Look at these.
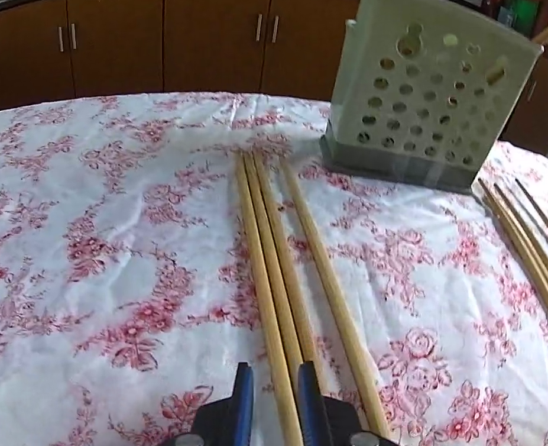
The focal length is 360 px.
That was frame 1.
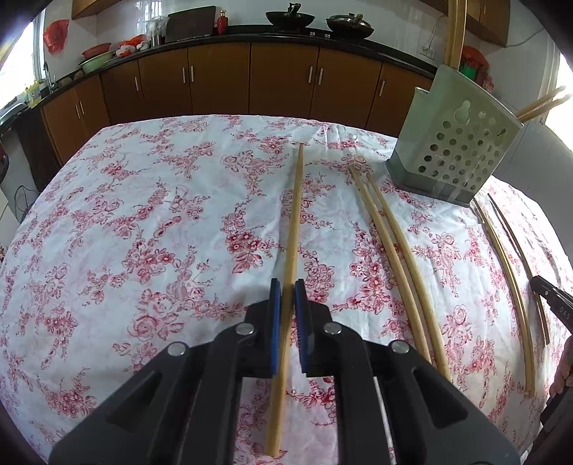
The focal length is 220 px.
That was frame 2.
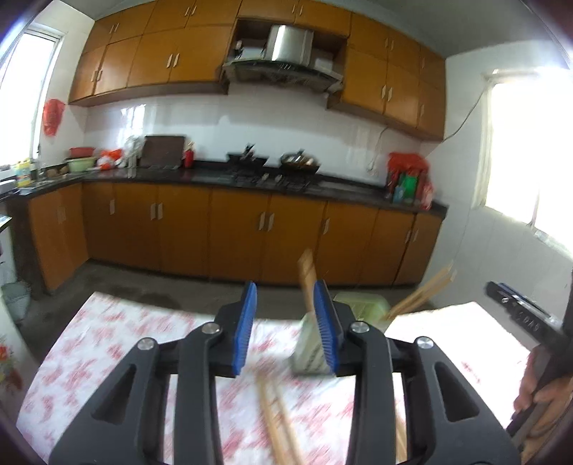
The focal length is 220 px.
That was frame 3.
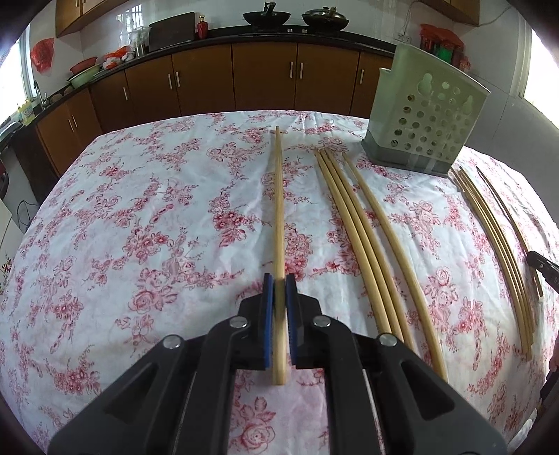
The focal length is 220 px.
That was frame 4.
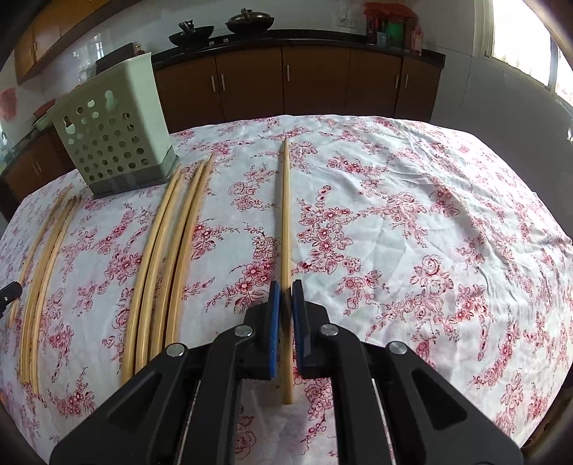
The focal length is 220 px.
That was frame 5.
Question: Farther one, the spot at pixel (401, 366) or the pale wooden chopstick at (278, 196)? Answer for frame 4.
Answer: The pale wooden chopstick at (278, 196).

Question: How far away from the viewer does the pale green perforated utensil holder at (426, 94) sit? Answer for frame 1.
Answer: 22.1 centimeters.

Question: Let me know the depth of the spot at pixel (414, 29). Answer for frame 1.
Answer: 18.9 centimeters.

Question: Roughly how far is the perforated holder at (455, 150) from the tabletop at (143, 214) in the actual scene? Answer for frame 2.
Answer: 29.9 centimeters.

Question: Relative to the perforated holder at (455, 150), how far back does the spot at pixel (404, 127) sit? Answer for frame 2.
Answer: 3.6 centimeters.

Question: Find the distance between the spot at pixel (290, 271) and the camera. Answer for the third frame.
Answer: 158.9 centimeters.

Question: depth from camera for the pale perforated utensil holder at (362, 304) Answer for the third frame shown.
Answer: 33.1 centimeters.

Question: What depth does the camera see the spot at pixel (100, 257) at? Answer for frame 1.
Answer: 17.4 centimeters.

